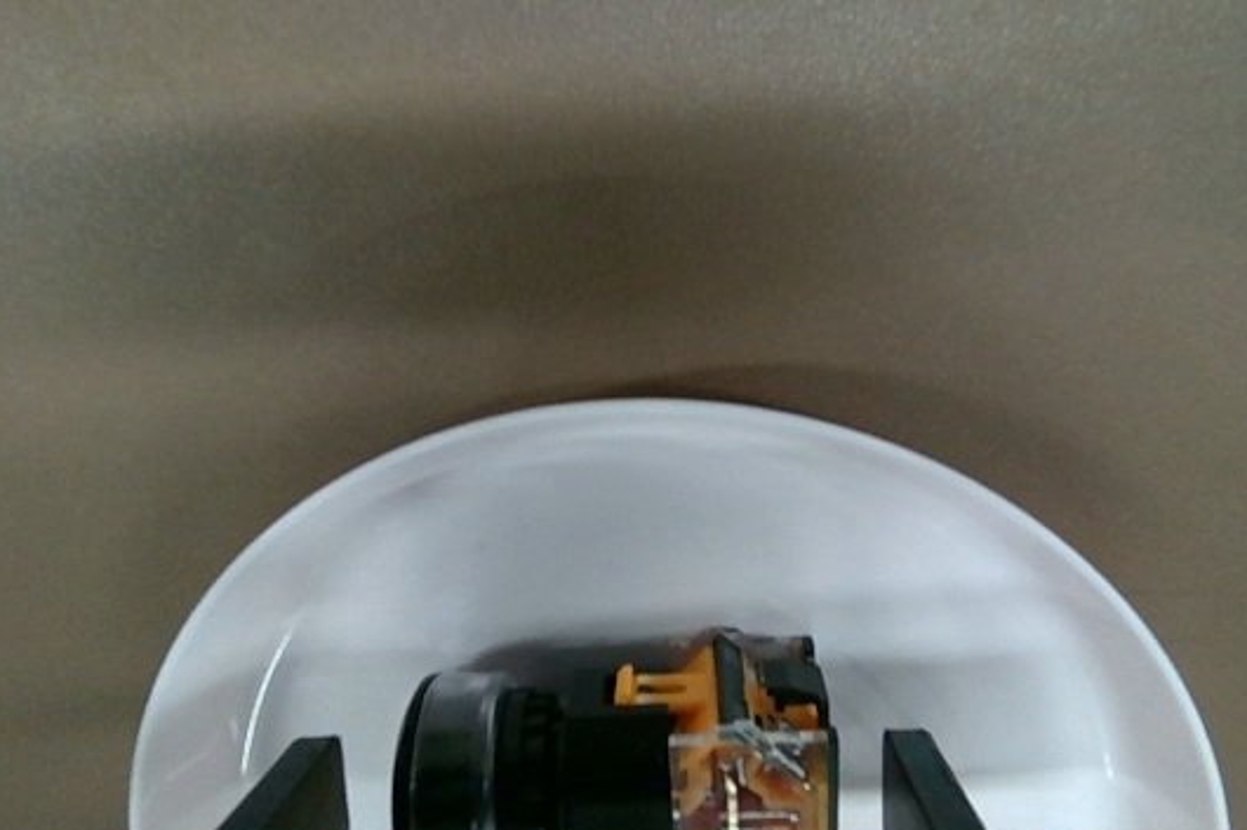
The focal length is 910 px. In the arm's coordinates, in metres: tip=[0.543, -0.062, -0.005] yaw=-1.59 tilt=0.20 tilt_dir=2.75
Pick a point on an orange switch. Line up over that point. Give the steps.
Orange switch: pixel (624, 802)
Spot straight below the gripper: (613, 748)
Gap right in the picture: about 0.005 m
Gap up in the picture: about 0.010 m (measured in the arm's xy plane; from this camera angle, the point appears below the landing spot)
Picture right, in the arm's axes = (cos(yaw), sin(yaw)) = (cos(-1.59), sin(-1.59)) = (-0.019, -1.000)
Picture up, in the arm's axes = (-sin(yaw), cos(yaw)) = (1.000, -0.019)
Move = gap right * picture right + gap up * picture up = 0.005 * (-0.019, -1.000) + 0.010 * (1.000, -0.019) = (0.010, -0.005) m
Target = tip + move = (0.543, -0.062) + (0.010, -0.005) = (0.553, -0.067) m
Length of the move = sqrt(0.010^2 + (-0.005)^2) = 0.011 m
Already lined up (within 0.02 m)? 0.011 < 0.02, so yes
